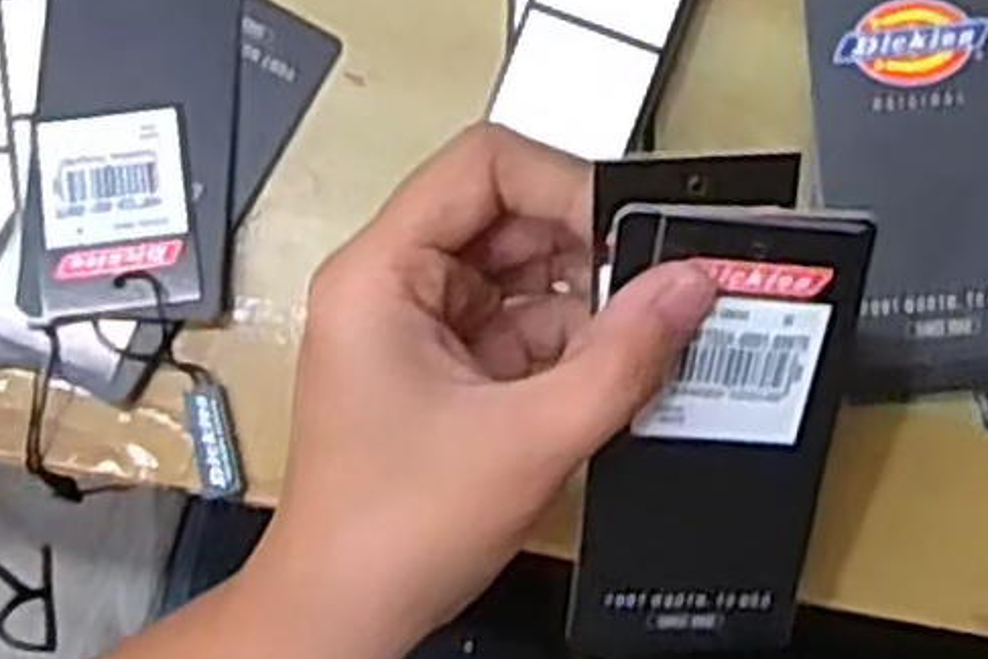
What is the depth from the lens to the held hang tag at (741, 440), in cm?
28.5
